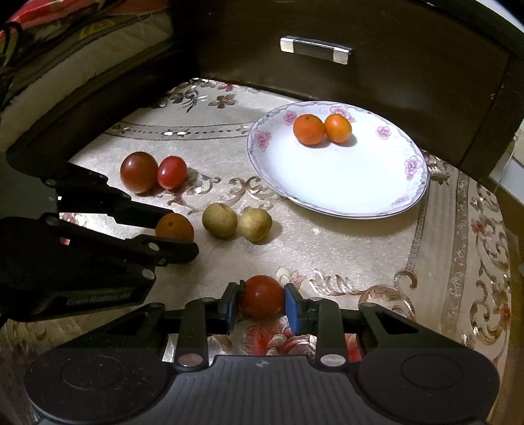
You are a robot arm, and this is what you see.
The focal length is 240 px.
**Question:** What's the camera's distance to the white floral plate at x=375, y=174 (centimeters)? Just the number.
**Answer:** 22.5

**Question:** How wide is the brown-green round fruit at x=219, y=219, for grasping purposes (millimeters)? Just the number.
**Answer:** 29

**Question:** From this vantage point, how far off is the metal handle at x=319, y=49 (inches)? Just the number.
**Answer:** 8.7

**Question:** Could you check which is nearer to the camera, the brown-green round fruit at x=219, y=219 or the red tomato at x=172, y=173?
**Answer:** brown-green round fruit

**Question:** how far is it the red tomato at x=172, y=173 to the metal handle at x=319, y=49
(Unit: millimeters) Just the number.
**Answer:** 221

